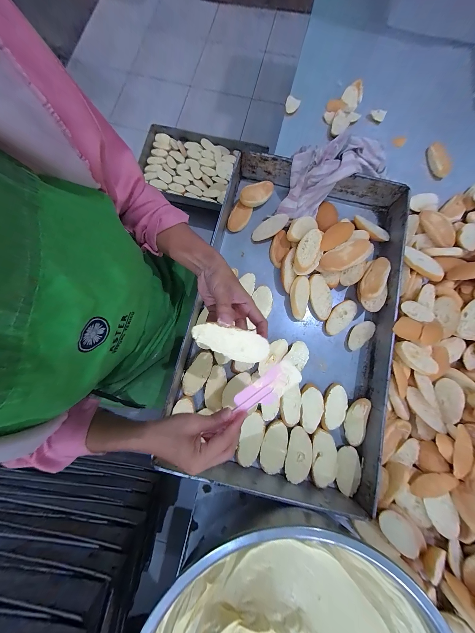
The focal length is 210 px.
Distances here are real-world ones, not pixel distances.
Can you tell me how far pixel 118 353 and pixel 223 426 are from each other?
166 mm

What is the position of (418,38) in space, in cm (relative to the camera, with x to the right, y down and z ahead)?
(51.0, -78.4, 58.2)

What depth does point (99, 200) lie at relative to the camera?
199 mm

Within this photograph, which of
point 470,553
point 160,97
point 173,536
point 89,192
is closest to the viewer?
point 89,192

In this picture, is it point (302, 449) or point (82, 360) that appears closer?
point (82, 360)

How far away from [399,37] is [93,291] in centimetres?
106.0

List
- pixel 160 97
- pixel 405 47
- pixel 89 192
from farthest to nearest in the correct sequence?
pixel 160 97, pixel 405 47, pixel 89 192

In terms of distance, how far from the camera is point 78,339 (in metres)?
0.190

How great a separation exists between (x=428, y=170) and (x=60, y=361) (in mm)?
807

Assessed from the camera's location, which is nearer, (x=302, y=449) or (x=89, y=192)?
(x=89, y=192)

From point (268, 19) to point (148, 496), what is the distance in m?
2.763

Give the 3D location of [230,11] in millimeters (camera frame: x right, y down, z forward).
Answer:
(-52, -2251, 1526)

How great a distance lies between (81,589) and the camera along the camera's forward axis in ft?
1.253

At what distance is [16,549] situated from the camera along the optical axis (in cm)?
42.8

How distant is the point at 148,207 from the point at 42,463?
369 mm

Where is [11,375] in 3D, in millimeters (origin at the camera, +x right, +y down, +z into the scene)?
(-154, 40, 140)

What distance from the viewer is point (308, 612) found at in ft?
0.736

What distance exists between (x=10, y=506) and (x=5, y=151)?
0.827 meters

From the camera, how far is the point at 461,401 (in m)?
0.379

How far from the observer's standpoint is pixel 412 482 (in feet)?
1.219

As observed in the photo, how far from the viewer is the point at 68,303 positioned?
0.172 m

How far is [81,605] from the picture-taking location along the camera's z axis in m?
0.360

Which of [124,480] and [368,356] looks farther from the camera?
[124,480]
